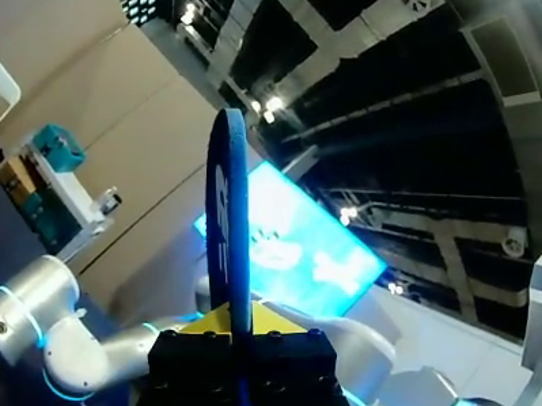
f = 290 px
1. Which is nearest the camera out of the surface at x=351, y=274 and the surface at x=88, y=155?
The surface at x=351, y=274.
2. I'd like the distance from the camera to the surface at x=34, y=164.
1.41 m.
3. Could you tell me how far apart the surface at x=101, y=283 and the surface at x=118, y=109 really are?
1.39 m.
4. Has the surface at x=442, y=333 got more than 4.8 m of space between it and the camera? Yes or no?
No.
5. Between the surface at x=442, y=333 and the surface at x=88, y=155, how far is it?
3.35 m.
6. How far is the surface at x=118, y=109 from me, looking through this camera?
2.01 m.
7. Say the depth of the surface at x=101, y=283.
1.80 m.
